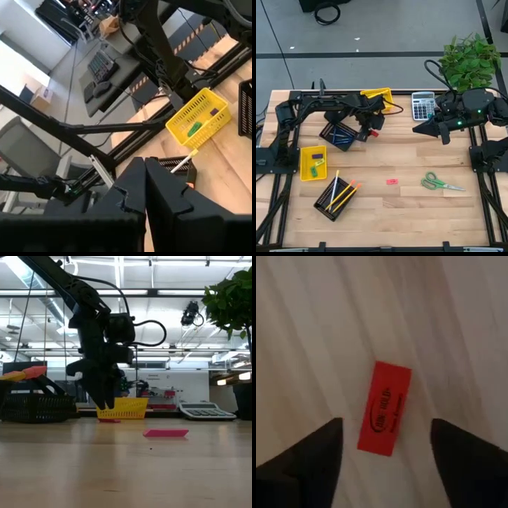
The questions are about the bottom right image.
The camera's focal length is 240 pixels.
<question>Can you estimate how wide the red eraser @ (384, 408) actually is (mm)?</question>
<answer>20 mm</answer>
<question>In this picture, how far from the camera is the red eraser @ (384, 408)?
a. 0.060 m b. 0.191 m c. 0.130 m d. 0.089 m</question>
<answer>c.</answer>
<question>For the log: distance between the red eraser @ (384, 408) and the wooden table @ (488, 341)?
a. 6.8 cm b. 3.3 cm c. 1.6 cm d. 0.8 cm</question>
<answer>a.</answer>
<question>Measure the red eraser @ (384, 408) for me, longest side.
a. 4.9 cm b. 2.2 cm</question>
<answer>a.</answer>
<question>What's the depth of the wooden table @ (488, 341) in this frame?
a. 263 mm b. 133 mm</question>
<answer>b.</answer>
